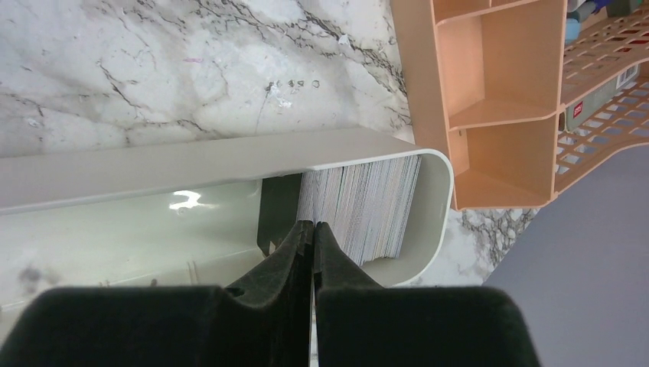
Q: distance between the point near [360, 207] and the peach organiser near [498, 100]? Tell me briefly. About 6.2 inches, straight-line.
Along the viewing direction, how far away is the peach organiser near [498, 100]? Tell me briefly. Roughly 10.8 inches from the viewpoint.
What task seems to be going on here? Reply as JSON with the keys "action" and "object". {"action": "reaching towards or handling", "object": "thin card-like sheets in a white tray"}
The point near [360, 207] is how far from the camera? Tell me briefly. 8.6 inches.
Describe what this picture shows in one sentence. A black gripper reaches over a long white tray holding a row of thin, pale card-like sheets, with a peach compartmented organiser and a basket nearby on a marble-patterned surface.
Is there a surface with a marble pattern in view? Yes, there is.
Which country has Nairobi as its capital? Nairobi is the capital of Kenya.
